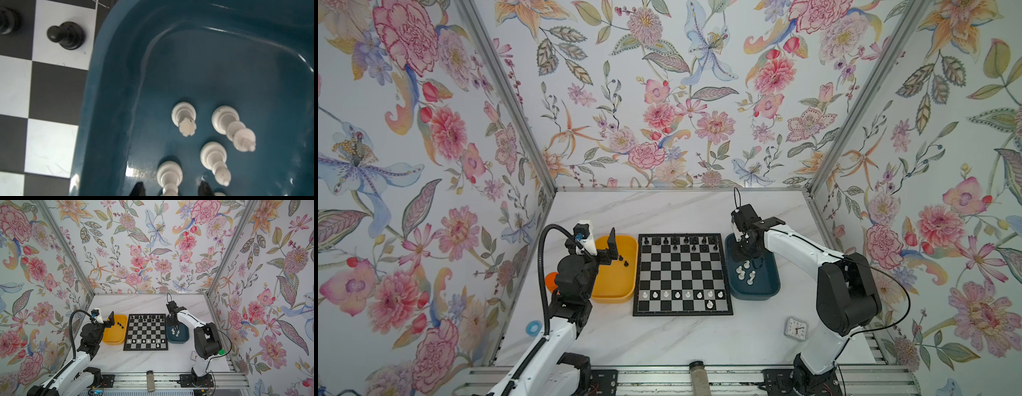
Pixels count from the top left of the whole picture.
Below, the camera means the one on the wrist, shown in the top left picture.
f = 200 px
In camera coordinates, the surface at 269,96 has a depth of 15 centimetres.
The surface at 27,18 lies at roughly 12 centimetres from the camera.
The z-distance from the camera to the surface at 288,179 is 16 centimetres.
